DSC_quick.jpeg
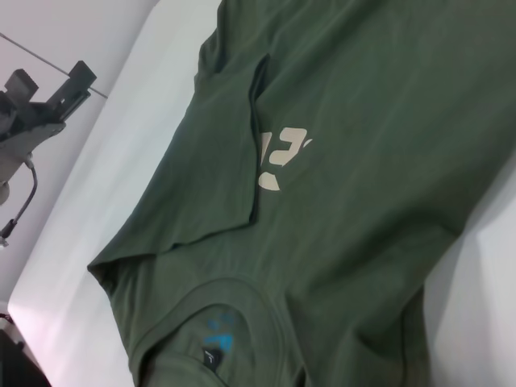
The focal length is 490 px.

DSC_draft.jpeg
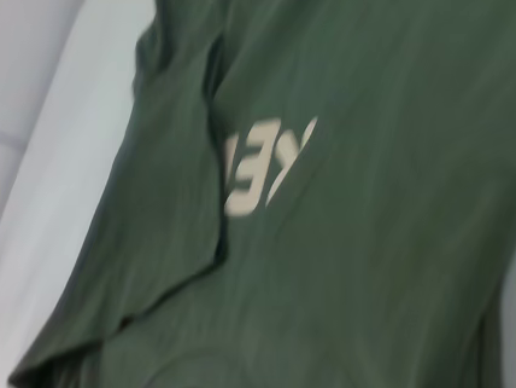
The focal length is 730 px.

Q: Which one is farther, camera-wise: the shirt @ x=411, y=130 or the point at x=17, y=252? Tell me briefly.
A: The point at x=17, y=252, it's more distant.
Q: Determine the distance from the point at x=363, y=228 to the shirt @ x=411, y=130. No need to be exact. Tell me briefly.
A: That's roughly 4 centimetres.
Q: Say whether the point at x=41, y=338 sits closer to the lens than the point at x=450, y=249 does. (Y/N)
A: N.
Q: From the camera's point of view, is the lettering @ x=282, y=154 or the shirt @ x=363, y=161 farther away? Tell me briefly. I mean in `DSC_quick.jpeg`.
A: The lettering, I'd say.
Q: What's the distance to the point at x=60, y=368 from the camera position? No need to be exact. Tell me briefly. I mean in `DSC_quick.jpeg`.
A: It's 55 centimetres away.
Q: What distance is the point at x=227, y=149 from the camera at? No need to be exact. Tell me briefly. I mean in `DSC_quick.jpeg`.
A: Depth: 45 centimetres.
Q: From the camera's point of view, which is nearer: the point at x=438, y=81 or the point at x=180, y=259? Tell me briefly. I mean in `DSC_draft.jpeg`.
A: The point at x=438, y=81, by the look of it.
